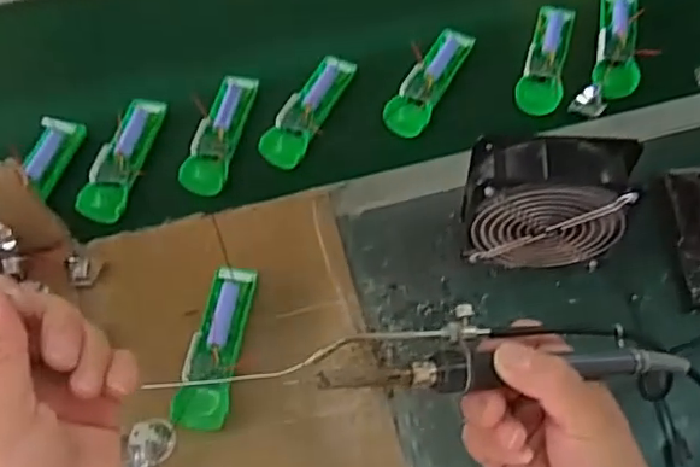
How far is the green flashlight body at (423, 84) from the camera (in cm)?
81.4
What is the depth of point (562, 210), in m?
0.652
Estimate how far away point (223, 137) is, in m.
0.779
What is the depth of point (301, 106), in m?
0.789
